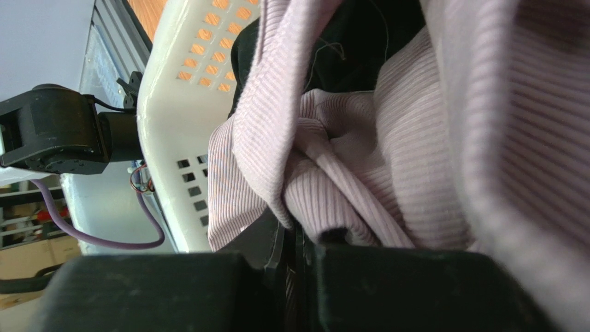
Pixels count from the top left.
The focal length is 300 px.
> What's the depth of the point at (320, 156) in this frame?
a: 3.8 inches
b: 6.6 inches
a: 3.8 inches
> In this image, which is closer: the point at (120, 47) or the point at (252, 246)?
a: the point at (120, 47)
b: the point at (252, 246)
b: the point at (252, 246)
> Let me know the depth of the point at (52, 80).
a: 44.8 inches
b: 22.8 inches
b: 22.8 inches
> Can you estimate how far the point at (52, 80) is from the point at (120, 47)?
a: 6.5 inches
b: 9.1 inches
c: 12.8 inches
b: 9.1 inches
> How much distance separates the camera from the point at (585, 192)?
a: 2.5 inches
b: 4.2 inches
a: 2.5 inches
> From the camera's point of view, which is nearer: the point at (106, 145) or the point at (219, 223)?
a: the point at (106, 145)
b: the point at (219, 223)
b: the point at (219, 223)
